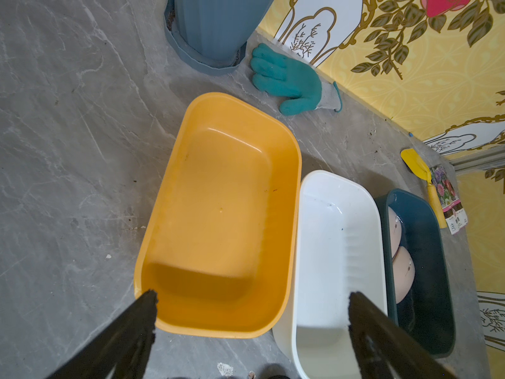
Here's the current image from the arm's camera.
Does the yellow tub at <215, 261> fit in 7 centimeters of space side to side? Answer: No.
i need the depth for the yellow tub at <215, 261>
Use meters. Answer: 0.271
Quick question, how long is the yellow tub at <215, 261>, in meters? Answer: 0.247
